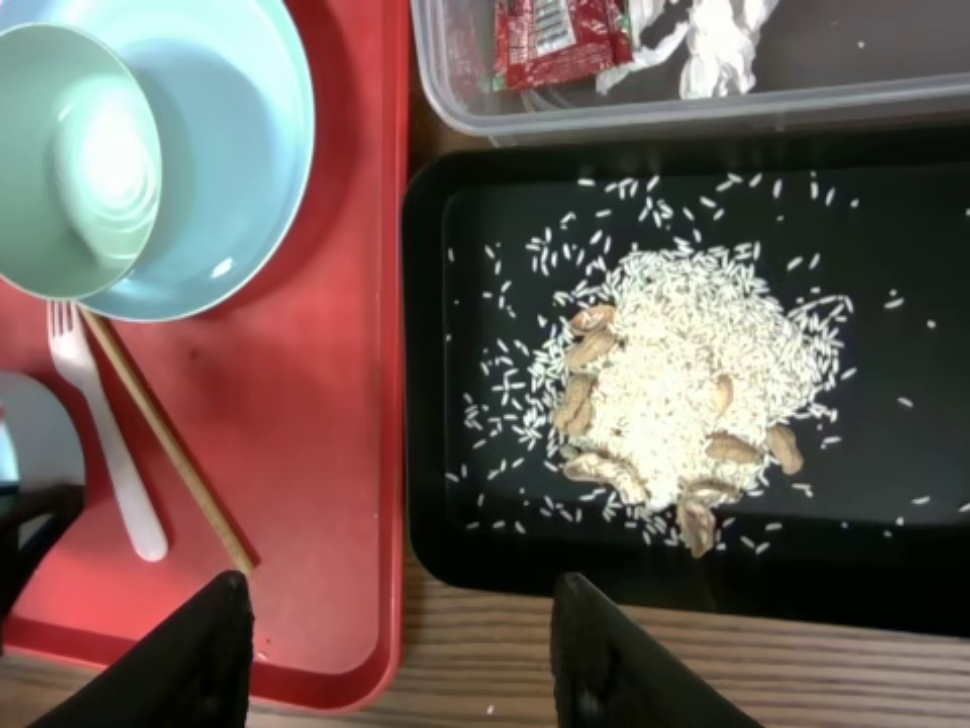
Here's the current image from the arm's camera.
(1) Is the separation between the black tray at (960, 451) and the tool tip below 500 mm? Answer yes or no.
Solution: yes
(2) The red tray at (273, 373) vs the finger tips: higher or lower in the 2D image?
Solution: higher
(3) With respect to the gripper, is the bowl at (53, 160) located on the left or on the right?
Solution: left
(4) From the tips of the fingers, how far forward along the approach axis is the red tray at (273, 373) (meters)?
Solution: 0.231
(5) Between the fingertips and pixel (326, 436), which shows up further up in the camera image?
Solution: pixel (326, 436)
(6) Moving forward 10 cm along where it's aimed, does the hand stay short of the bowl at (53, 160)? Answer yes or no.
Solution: yes
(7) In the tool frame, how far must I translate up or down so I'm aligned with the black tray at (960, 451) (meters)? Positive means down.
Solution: 0.072
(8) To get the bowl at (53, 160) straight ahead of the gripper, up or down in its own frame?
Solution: up
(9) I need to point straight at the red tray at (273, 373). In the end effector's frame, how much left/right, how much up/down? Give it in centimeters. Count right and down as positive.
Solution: -6.6, 7.3
